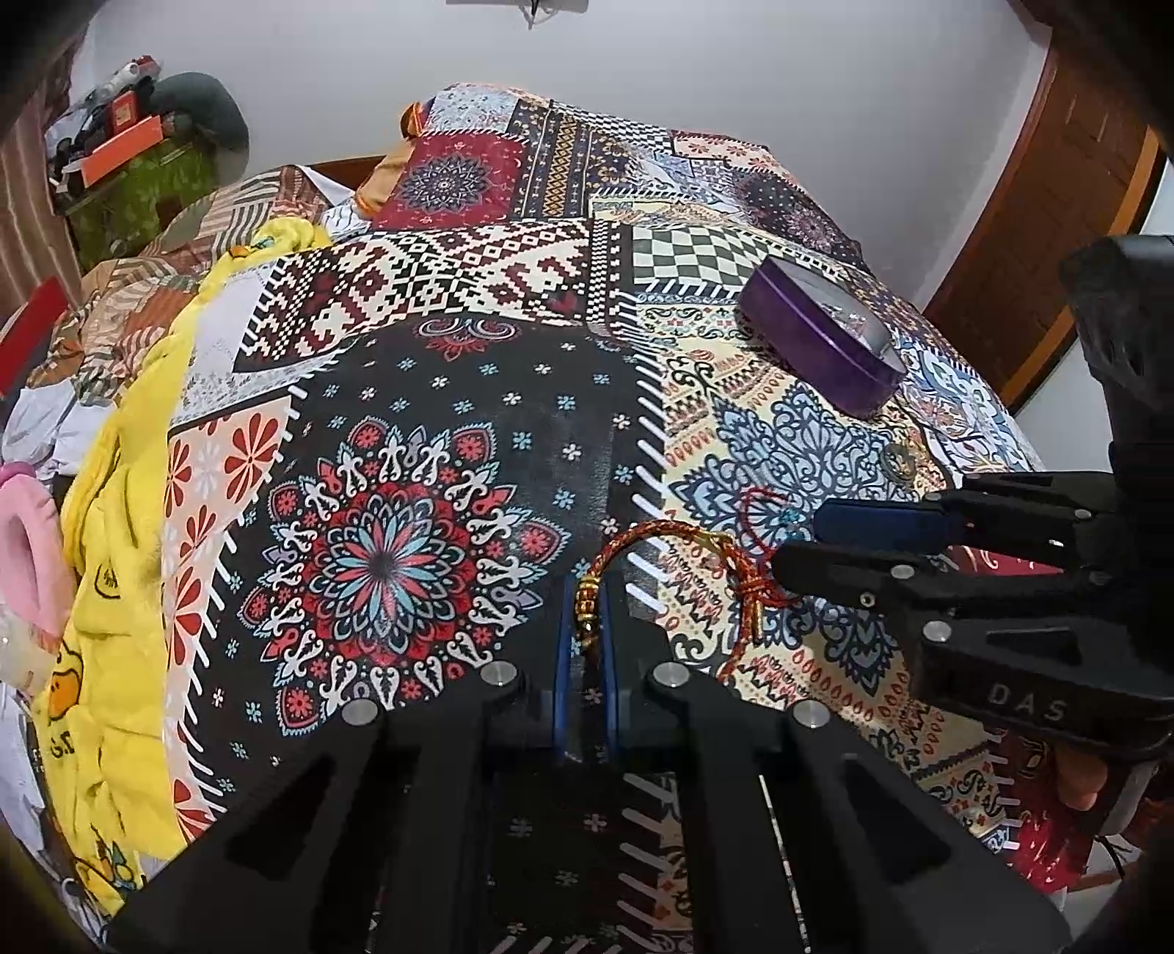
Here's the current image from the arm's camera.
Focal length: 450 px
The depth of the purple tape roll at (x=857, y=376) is seven inches.
